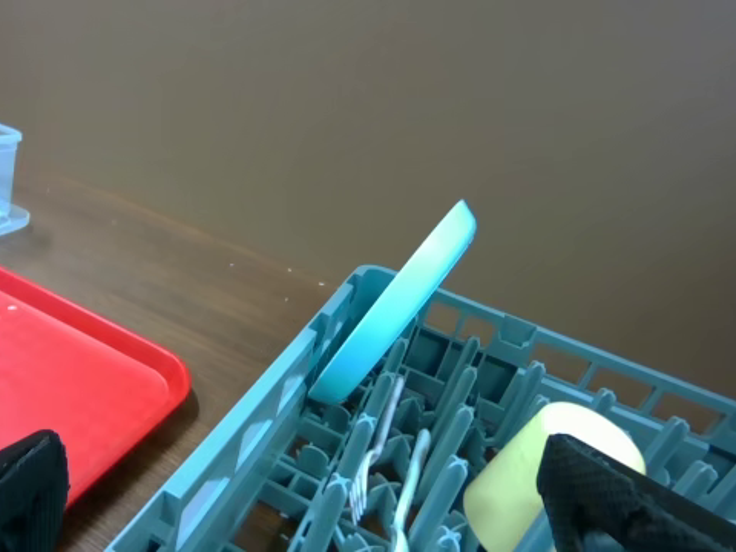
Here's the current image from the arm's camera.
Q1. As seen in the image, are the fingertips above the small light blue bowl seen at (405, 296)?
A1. no

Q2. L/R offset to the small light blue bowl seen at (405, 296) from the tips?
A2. right: 5.9 centimeters

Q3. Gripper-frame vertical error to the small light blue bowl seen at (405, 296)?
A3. down: 6.3 centimeters

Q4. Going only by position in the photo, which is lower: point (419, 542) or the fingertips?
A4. point (419, 542)

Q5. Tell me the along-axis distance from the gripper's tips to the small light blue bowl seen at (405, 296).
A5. 19.2 centimeters

